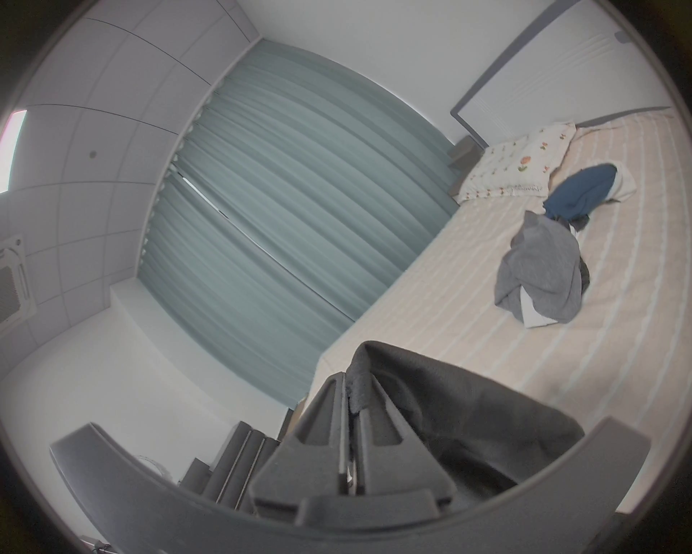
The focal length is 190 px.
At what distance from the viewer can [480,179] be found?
775 millimetres

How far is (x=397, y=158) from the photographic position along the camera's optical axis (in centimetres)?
126.2

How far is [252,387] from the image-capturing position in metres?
2.021

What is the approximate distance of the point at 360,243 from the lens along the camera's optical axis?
1.448 metres

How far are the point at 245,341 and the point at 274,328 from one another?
0.449m

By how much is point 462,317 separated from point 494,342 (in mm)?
154

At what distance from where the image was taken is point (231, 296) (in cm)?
168.0

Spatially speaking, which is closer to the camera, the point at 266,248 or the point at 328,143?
the point at 328,143

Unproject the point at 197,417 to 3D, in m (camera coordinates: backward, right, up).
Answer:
(-1.481, -1.715, -1.623)

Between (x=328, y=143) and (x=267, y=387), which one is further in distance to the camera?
(x=267, y=387)

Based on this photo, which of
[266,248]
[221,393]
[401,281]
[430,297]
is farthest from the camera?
[221,393]

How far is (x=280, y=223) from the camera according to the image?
145.0 cm

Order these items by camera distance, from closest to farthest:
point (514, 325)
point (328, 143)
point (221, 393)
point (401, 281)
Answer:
1. point (514, 325)
2. point (401, 281)
3. point (328, 143)
4. point (221, 393)

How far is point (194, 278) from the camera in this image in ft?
5.486

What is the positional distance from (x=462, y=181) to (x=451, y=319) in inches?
45.35

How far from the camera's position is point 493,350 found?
1.130ft

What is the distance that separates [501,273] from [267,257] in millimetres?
1573

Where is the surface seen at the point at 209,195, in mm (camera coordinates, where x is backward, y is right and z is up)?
(-1422, -1271, 769)

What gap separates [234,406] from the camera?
1701 mm

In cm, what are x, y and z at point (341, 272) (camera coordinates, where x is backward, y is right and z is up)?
(-152.2, -3.0, 4.4)

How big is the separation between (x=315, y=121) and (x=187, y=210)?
149.9 centimetres

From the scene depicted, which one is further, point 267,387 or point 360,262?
point 267,387

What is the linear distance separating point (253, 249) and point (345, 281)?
85.0 centimetres
